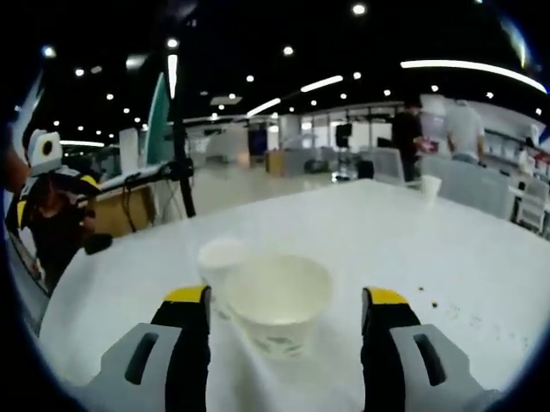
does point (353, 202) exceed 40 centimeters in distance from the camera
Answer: yes
